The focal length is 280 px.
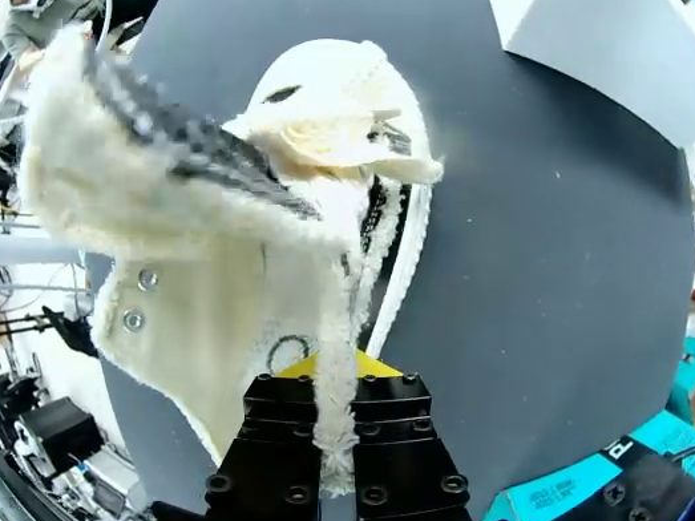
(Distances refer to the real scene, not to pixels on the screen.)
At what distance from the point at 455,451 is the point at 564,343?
110 millimetres

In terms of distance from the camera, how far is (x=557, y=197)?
14.9 centimetres

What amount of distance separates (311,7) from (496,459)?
39.0 cm

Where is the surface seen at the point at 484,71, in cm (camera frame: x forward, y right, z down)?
(15.0, 9.9, -13.4)

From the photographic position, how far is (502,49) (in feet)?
0.482

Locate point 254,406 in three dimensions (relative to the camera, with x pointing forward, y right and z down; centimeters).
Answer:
(7.7, -2.9, 4.6)

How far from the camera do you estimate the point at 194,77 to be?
0.166 metres

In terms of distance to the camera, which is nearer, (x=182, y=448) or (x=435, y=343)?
(x=435, y=343)

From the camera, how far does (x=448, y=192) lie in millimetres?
156

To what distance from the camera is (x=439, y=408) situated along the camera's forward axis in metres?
0.161

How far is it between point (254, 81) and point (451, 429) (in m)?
0.281

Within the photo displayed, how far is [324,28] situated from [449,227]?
0.172 meters

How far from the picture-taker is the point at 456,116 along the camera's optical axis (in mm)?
153

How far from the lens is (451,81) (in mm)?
152

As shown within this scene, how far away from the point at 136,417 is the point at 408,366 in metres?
0.262

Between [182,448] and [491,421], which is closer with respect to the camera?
[491,421]

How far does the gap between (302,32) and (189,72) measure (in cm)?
9.9

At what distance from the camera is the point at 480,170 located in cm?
15.4

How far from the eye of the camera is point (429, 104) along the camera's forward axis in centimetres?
15.4

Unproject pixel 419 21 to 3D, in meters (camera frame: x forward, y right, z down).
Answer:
(0.151, 0.057, -0.180)

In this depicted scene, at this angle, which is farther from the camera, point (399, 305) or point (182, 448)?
point (182, 448)
